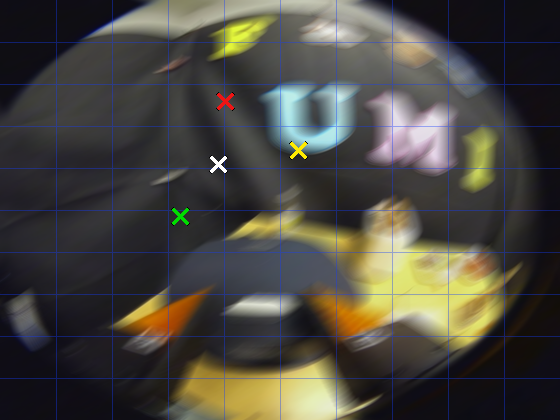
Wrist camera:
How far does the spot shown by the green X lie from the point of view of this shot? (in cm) 85.0 centimeters
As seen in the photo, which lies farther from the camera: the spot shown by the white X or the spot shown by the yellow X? the spot shown by the white X
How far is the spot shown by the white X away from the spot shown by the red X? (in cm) 33.5 centimeters
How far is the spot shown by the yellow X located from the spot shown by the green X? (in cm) 66.9 centimeters
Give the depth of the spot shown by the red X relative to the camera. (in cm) 65.3 centimeters
